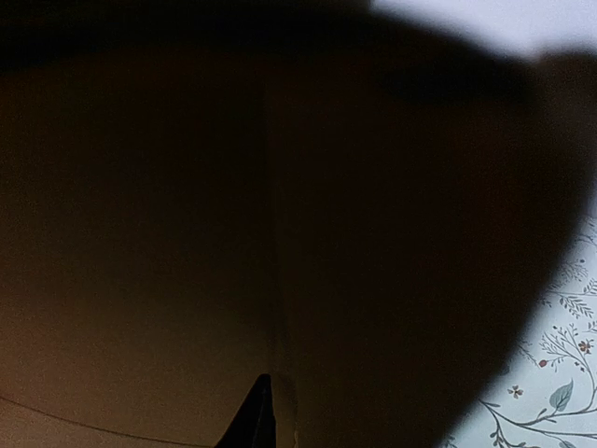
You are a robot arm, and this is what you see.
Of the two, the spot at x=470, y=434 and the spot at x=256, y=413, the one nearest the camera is the spot at x=256, y=413.
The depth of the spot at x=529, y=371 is 0.165m.
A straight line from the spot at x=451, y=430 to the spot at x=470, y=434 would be 0.013m long.
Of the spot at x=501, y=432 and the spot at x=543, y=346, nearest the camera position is the spot at x=501, y=432.
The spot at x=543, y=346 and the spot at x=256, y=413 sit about 0.230m from each other.
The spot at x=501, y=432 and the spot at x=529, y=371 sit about 0.056m from each other.
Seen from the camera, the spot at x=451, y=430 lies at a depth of 0.141m.
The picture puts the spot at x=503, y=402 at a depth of 0.150m.
